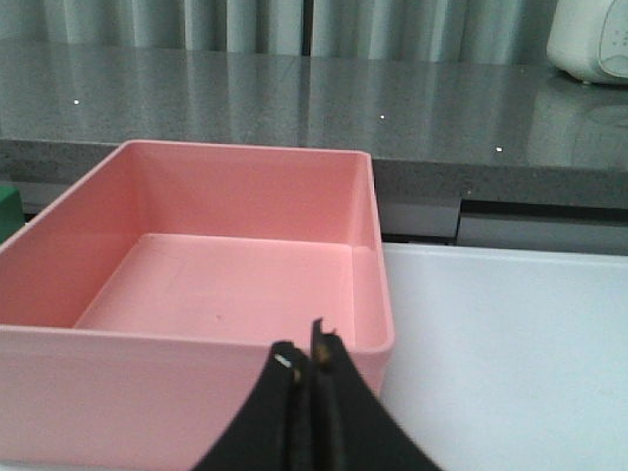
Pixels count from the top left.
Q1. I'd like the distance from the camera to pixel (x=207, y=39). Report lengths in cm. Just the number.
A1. 117.3

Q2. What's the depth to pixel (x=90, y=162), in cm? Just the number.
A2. 58.2

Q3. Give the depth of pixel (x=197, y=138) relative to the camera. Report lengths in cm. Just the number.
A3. 60.4

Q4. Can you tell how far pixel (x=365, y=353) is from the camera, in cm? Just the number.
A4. 27.9

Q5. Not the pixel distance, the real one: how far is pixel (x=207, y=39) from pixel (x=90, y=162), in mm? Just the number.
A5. 674

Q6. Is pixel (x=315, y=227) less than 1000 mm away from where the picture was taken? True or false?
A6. true

